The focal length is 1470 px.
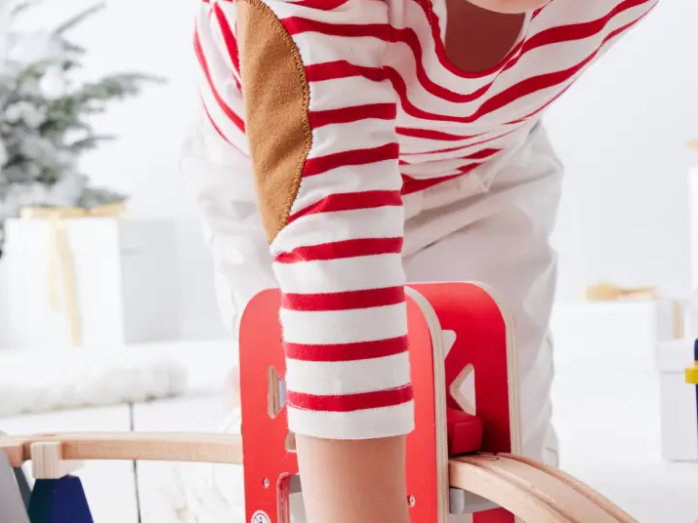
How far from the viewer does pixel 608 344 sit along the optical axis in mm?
2238

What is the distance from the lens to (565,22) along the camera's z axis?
0.83m

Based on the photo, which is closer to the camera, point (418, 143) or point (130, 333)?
point (418, 143)

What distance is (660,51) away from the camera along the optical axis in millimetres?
2891

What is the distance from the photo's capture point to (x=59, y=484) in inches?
38.7

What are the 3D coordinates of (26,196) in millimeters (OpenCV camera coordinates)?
(-650, -130, 3077)

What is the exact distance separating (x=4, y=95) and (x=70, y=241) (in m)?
0.40

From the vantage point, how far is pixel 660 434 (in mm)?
1397

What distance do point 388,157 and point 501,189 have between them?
47 centimetres

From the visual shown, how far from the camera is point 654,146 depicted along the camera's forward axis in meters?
2.87

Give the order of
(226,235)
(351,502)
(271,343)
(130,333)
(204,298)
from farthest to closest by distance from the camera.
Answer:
(204,298) > (130,333) > (226,235) > (271,343) > (351,502)

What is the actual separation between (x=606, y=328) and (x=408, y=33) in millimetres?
1504

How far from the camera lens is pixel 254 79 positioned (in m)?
0.74

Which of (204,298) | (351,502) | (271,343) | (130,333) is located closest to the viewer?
(351,502)

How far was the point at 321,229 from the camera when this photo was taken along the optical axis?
0.70m

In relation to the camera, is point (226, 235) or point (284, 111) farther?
point (226, 235)

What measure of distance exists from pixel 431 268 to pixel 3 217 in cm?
205

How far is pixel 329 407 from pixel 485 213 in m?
0.50

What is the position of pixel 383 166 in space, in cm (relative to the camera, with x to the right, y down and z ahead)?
(2, -5, 72)

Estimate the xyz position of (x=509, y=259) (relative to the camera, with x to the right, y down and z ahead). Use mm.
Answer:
(129, -2, 1177)

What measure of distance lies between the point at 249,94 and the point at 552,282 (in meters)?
0.55

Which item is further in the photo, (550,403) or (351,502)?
(550,403)

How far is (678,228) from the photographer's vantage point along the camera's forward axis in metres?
2.84
